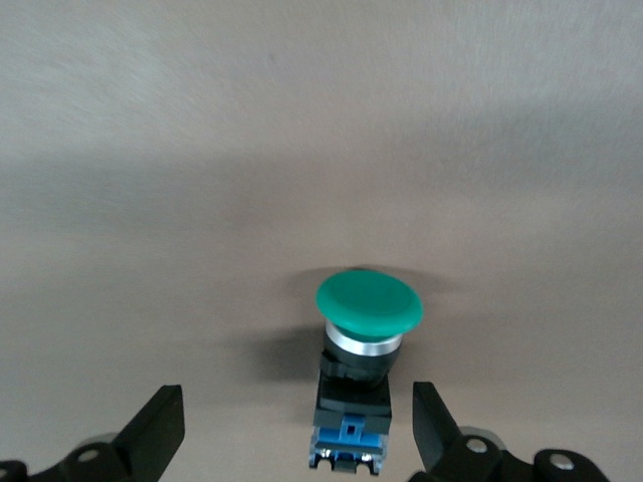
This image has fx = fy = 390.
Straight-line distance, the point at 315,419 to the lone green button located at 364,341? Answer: 40 mm
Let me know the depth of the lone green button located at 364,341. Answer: 136 mm
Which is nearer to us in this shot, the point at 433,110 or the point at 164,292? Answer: the point at 433,110
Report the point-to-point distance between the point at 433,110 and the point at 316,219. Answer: 60 mm
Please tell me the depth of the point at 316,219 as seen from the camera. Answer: 158 mm
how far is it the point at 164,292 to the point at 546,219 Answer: 163 mm
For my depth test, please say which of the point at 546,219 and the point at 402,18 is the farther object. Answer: the point at 546,219
